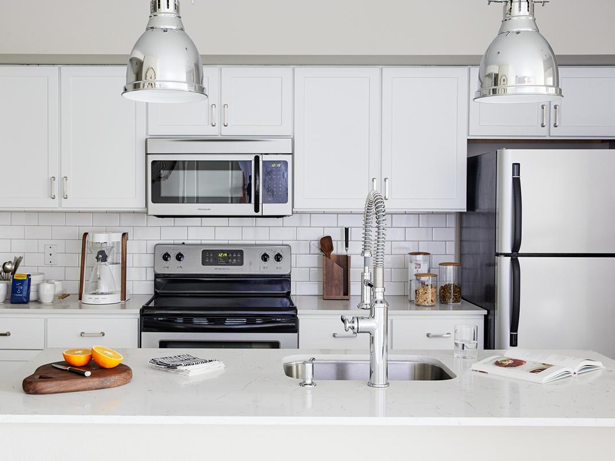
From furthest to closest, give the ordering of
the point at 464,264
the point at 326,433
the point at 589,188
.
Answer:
1. the point at 464,264
2. the point at 589,188
3. the point at 326,433

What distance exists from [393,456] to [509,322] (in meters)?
1.77

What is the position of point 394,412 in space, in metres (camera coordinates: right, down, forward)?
(0.24, 0.51, 1.79)

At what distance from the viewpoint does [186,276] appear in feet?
13.4

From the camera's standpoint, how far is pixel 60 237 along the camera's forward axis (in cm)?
413

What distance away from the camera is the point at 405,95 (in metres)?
3.77

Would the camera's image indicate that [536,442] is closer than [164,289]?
Yes

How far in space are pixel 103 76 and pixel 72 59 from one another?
190 mm

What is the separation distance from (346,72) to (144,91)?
1.95 metres

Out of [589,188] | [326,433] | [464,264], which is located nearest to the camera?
[326,433]

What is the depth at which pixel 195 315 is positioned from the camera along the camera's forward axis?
11.5 ft

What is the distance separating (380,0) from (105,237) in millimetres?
2088

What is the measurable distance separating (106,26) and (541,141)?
109 inches

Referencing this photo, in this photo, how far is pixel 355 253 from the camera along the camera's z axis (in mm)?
4196

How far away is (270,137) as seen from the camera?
3.78 m

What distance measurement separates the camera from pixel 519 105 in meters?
3.76

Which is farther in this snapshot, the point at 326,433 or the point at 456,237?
the point at 456,237

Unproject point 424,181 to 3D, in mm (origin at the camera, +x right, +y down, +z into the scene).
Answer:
(692, -288, 3790)

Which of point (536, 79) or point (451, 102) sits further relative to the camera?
point (451, 102)

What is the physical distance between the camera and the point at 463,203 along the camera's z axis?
381cm

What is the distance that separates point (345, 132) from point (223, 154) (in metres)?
0.73

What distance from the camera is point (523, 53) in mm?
1900

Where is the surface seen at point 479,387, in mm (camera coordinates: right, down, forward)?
(550, 503, 2056)
